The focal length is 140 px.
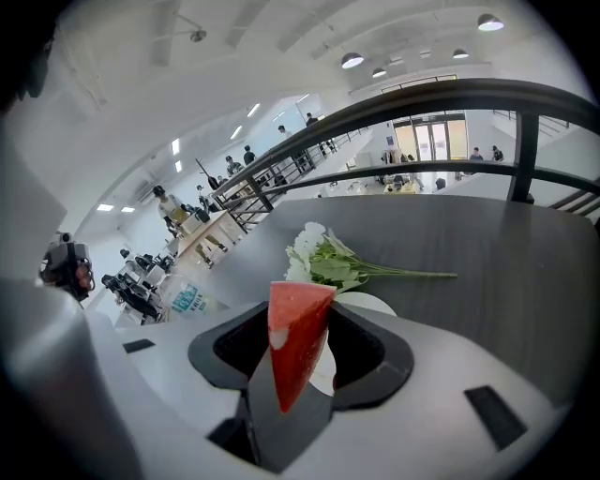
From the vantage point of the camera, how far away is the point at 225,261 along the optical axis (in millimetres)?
602

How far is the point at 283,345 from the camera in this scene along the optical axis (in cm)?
6.5

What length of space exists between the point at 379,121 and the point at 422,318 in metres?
0.493

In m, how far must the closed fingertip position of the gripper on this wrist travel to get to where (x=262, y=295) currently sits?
0.278

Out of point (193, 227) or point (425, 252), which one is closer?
point (425, 252)

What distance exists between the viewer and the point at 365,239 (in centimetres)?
32.3

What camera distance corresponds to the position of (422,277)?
0.195 meters

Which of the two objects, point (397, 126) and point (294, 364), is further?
point (397, 126)

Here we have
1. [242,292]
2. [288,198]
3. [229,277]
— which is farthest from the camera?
[288,198]

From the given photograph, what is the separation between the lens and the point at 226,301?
0.397 meters

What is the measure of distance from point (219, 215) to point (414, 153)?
27.697ft

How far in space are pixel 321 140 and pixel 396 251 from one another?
475 mm

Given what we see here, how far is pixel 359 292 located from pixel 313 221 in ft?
1.021

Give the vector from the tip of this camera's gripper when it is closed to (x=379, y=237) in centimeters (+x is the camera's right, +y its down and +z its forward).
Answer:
(18.9, -5.2, 19.8)

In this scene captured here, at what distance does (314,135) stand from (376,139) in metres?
7.604

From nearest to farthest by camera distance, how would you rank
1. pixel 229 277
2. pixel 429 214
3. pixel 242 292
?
pixel 429 214 < pixel 242 292 < pixel 229 277

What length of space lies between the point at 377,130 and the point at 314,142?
7497 millimetres

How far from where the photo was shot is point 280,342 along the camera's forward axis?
0.065m

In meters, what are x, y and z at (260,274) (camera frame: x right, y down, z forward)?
(-0.123, 0.113, 0.420)

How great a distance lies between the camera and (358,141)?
5021 mm

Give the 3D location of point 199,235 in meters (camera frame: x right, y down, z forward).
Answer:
(-1.257, -0.020, 1.555)

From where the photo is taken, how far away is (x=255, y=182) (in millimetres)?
1128

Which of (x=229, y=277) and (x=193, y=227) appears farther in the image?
(x=193, y=227)

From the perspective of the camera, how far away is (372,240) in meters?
0.309

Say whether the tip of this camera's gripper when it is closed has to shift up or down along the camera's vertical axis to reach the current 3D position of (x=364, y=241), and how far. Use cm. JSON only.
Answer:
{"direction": "up", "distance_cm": 4.4}

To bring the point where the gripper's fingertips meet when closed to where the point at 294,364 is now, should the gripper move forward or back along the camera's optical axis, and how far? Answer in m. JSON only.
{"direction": "back", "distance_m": 0.037}

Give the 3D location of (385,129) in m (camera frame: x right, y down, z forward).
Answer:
(3.935, -4.962, 5.047)
